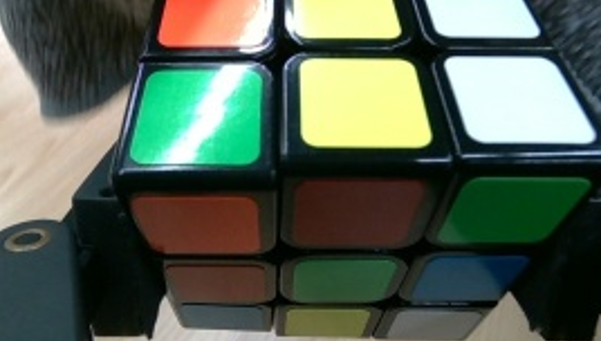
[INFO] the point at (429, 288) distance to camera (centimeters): 8.6
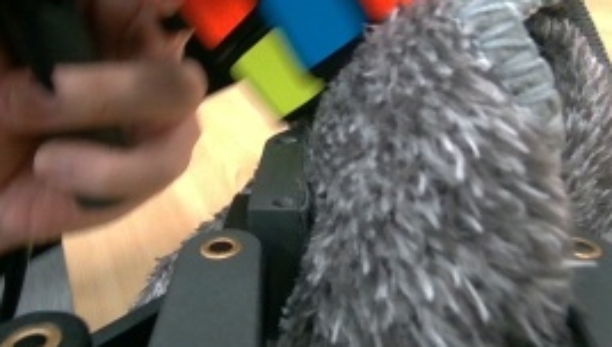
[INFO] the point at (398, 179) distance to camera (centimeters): 6.6
